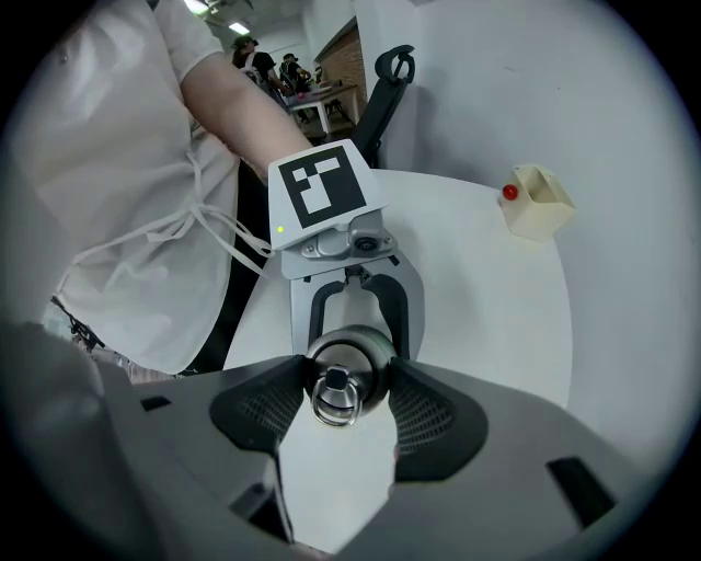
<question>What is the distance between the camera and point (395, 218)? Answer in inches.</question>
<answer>11.9 in.</answer>
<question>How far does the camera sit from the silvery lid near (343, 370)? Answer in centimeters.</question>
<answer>8.0 cm.</answer>
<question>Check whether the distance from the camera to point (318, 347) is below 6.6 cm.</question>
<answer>No.</answer>
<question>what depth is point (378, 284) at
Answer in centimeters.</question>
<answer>16.8 cm.</answer>
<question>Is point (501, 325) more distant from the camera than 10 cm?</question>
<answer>Yes.</answer>
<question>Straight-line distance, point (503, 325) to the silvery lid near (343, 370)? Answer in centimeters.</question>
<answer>26.4 cm.</answer>
